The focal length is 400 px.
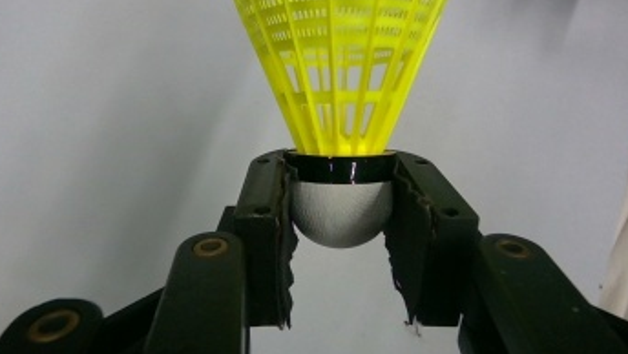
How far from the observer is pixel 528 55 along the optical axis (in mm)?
290

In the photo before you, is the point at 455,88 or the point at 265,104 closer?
the point at 265,104

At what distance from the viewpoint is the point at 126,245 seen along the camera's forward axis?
0.226 meters

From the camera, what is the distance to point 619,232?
319mm

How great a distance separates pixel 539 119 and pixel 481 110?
4.5cm

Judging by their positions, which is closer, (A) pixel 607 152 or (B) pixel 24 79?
(B) pixel 24 79

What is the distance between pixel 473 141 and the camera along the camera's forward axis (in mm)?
274

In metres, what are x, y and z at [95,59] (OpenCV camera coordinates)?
(-0.134, -0.072, 0.237)

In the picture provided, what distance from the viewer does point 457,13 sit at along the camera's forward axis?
0.285 metres

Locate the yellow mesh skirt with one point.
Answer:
[338, 46]

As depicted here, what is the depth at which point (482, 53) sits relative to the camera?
284mm

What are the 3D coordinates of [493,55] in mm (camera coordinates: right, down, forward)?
(128, -87, 285)

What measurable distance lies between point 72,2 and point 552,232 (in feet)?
1.142

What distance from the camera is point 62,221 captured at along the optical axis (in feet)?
0.728

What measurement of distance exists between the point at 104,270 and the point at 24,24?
15.7cm

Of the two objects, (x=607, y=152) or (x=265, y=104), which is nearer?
(x=265, y=104)

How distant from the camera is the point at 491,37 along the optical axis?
0.287 m

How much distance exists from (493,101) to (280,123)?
0.152m
